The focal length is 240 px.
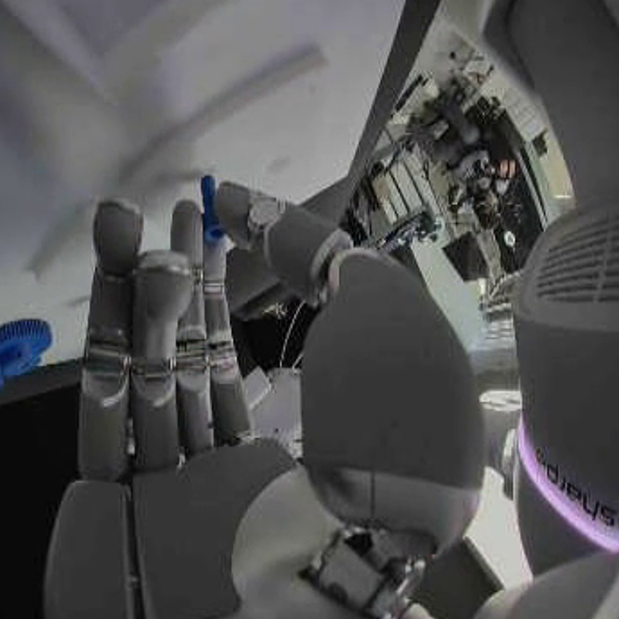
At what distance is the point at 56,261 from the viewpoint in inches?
3.14

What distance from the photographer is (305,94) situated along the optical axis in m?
0.104

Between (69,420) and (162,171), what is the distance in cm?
50.5

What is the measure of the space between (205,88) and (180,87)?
0.034ft

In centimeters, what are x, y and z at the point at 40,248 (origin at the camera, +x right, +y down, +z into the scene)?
(-12.7, -2.4, 6.5)

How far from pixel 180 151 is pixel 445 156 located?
2.562 meters

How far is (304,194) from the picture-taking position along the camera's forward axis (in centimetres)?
22.3

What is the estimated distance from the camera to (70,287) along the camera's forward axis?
0.105 meters

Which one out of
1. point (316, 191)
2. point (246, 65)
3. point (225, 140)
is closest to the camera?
point (246, 65)

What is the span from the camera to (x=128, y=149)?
0.069 m

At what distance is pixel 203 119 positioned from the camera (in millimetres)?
81

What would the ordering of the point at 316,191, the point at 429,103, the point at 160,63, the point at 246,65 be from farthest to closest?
the point at 429,103 > the point at 316,191 > the point at 246,65 > the point at 160,63

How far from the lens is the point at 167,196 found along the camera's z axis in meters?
0.105

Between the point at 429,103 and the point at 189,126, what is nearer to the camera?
the point at 189,126

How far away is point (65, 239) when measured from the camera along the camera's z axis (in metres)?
0.075

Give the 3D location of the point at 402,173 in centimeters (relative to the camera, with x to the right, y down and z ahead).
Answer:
(115.4, -126.6, 264.1)

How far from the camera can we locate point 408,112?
182.4 cm

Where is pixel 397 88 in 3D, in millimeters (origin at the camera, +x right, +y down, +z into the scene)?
(76, -135, 156)

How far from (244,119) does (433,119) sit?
261.9cm

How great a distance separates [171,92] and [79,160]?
0.135 feet

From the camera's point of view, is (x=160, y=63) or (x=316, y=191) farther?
(x=316, y=191)

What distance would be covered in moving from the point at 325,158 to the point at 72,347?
11.83 inches

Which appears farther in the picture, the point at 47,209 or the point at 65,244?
the point at 65,244
